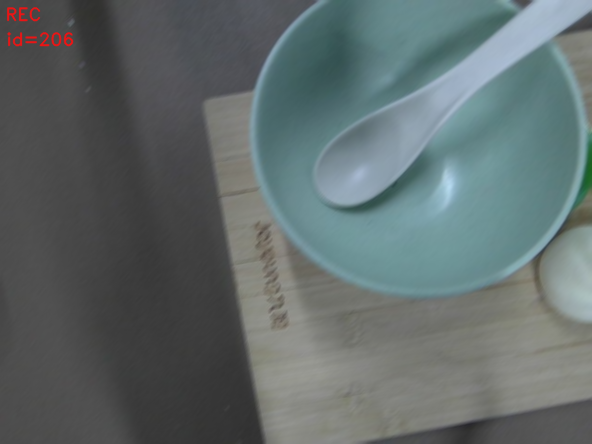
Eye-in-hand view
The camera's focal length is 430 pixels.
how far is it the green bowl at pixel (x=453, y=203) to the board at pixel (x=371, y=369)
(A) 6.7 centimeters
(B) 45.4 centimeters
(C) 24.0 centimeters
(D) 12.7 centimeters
D
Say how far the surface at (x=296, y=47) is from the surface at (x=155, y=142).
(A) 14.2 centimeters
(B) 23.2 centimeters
A
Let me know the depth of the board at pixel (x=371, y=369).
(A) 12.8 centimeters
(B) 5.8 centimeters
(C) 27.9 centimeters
C
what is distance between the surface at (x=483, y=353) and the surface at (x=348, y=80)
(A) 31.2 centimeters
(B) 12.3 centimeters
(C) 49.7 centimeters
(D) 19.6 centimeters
D
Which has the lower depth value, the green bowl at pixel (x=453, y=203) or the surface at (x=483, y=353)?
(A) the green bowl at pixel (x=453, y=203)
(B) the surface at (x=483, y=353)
A
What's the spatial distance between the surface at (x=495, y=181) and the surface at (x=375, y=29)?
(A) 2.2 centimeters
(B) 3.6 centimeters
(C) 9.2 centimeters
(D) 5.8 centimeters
C
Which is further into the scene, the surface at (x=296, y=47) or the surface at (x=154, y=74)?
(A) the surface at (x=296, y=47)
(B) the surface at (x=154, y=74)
B
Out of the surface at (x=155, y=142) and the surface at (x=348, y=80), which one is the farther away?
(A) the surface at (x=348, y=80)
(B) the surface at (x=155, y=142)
B
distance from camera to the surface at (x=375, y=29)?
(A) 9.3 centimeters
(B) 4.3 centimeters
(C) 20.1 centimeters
C
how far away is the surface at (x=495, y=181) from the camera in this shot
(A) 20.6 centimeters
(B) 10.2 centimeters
A
